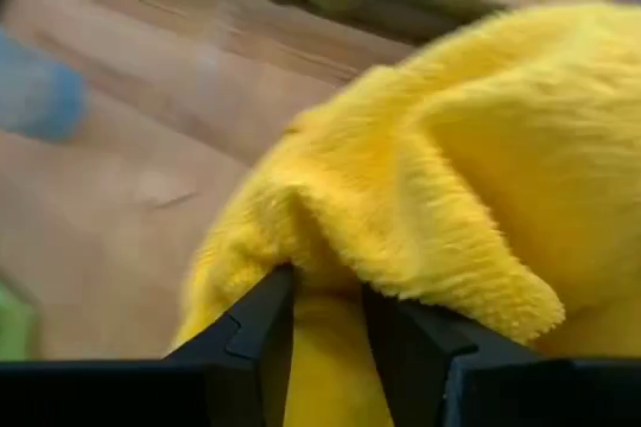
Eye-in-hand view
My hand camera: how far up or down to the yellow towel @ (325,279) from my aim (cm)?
0.6 cm up
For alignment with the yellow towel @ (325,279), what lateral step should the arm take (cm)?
0.3 cm left
